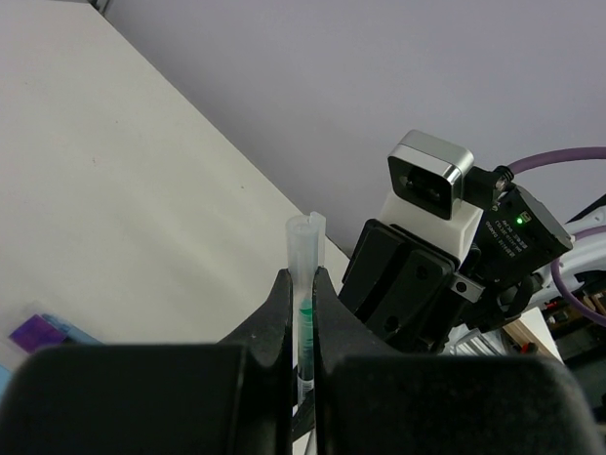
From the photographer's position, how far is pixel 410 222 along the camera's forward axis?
23.6 cm

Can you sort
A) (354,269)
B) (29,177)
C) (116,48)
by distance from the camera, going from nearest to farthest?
(354,269) → (29,177) → (116,48)

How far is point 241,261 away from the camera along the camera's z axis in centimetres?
55.8

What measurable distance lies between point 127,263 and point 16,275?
105mm

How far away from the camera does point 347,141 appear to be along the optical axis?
74.3cm

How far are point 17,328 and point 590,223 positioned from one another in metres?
0.565

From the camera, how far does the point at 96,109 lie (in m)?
0.540

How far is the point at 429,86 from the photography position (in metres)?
0.661

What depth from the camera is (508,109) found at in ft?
2.108

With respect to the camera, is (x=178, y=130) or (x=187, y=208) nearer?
(x=187, y=208)

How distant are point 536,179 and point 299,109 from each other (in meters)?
0.455

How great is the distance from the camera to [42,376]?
34 millimetres

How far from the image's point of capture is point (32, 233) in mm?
376

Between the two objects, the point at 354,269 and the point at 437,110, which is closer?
the point at 354,269

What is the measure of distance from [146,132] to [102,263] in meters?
0.258

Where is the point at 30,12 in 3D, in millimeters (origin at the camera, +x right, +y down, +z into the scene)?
(-405, -320, 571)

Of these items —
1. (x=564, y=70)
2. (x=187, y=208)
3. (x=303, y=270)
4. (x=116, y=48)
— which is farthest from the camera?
(x=116, y=48)

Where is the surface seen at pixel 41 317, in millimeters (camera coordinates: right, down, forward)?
(-224, 77, 326)

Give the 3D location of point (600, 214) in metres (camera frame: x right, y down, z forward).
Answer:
(0.329, -0.015, 0.415)

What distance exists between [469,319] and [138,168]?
452 mm

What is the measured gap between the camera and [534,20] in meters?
0.579

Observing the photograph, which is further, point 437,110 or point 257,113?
point 257,113

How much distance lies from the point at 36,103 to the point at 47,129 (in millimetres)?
44
